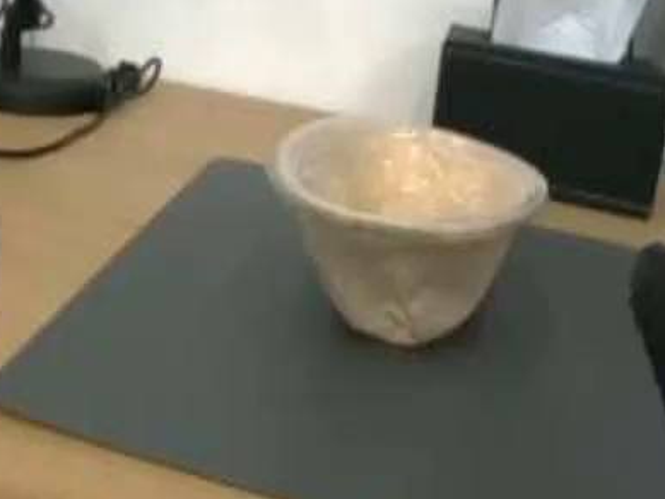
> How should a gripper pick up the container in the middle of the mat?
Grip it gently by the rim and keep it upright, since squeezing hard could crush it.
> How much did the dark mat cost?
The photo can't tell me that.
> Please tell me the depth of the bowl located at x=406, y=228 as seen from the camera. (in mm) Digits only.
412
> what is distance of the point at x=229, y=474 to the camera
(in mm) Digits only.
363
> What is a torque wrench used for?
It tightens bolts or nuts to a chosen amount of turning force.
> Which one is more distant from the lens: the point at x=248, y=467 or the point at x=310, y=361?
point at x=310, y=361
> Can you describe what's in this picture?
A pale beige bowl sits on a dark grey mat on a wooden desk, with a black box-like object and a black base with a cable behind it.
